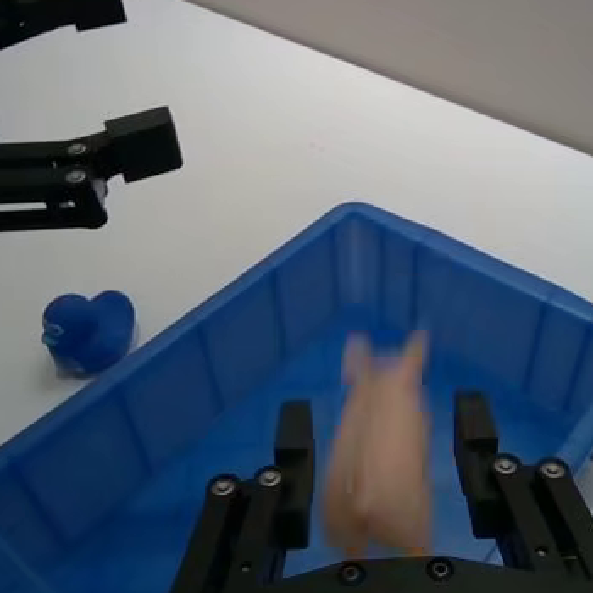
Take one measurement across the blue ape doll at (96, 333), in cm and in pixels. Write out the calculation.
True size: about 4.7 cm
Edge pixels: (42, 338), (133, 330)
Apparent size = sqrt((133 - 42)^2 + (338 - 330)^2) = 91 px
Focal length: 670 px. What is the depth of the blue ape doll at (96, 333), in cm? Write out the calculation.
Distance = focal length * true size / apparent size = 670 * 4.7 / 91 = 34.6 cm
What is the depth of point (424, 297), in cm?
36.8
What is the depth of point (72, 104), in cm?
61.9
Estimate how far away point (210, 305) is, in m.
0.31
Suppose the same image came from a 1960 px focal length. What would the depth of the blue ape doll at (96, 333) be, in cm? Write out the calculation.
Distance = focal length * true size / apparent size = 1960 * 4.7 / 91 = 101.2 cm
